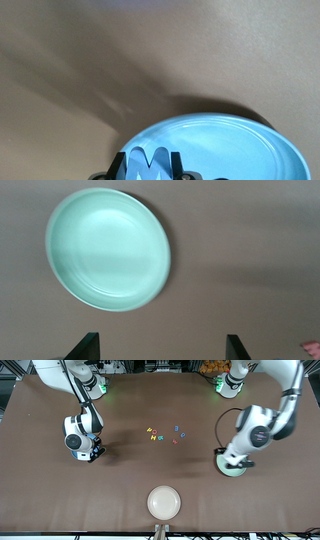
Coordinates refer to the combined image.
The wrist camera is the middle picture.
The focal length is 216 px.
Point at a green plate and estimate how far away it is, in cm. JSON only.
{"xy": [108, 248], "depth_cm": 35.7}
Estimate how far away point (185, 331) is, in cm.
40.0
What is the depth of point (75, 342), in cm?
43.4
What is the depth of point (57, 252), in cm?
35.5
